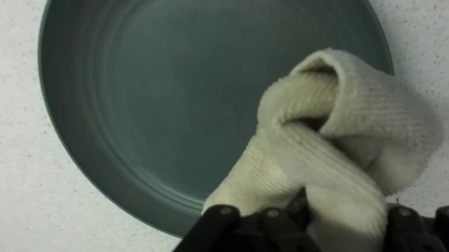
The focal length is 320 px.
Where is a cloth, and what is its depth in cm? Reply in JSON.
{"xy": [346, 140], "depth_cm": 13.4}
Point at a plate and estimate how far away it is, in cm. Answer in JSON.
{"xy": [159, 67], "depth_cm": 24.3}
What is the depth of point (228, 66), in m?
0.238
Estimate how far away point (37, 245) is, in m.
0.375
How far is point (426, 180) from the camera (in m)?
0.276
